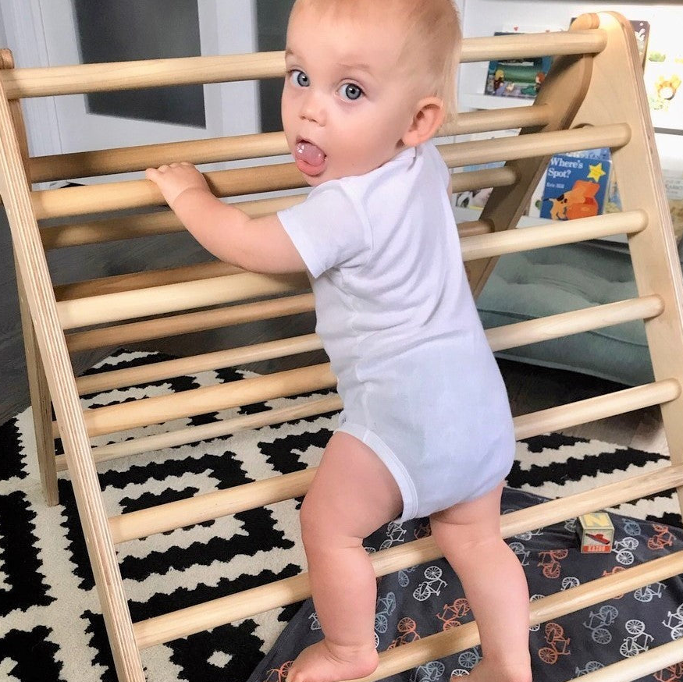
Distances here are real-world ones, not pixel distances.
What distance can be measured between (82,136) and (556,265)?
2401 mm

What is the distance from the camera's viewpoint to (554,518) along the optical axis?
1.17 m

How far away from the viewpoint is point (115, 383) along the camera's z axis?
153 centimetres

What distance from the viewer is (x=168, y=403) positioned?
1.04 m

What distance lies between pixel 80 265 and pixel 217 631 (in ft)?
6.22

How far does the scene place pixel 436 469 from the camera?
940 mm

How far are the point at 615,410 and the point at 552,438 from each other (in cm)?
80

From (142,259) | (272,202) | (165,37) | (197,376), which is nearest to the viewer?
(272,202)

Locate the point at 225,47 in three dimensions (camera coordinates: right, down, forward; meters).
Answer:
(-0.45, -1.14, 3.32)

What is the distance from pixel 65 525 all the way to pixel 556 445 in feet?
3.62

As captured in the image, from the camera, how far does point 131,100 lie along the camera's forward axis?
12.5 ft

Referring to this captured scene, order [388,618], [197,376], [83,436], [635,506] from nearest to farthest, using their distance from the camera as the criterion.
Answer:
[83,436]
[388,618]
[635,506]
[197,376]

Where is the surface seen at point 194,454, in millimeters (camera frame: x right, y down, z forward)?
(-338, 262, 1935)

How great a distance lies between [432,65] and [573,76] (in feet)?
1.65

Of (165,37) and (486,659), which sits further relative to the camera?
(165,37)

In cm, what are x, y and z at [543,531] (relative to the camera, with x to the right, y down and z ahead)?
(40, 37, 164)

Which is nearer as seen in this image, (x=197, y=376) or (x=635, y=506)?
(x=635, y=506)

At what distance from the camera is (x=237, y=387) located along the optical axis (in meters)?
1.10

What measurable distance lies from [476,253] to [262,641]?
2.46 ft

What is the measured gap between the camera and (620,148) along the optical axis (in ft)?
4.15

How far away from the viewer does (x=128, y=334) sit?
136 centimetres

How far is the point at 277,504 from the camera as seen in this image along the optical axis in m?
1.78

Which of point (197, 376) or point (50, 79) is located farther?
point (197, 376)
